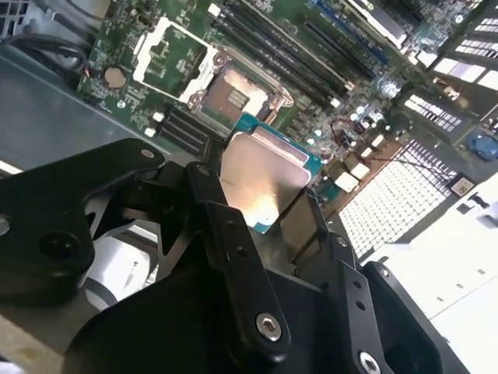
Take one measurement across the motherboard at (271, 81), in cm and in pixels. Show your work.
Physical size ≈ 33.3 cm
Edges: (81, 81), (429, 81)
Size in the image = 429 - 81 = 348 px
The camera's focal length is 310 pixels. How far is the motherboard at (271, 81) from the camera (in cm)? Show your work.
Depth = focal length × physical size / size in the image = 310 × 33.3 / 348 = 29.7 cm
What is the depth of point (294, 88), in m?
0.318
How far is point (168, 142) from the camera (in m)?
0.346
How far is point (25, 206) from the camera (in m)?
0.065
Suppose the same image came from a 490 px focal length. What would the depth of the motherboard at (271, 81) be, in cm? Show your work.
Depth = focal length × physical size / size in the image = 490 × 33.3 / 348 = 46.9 cm
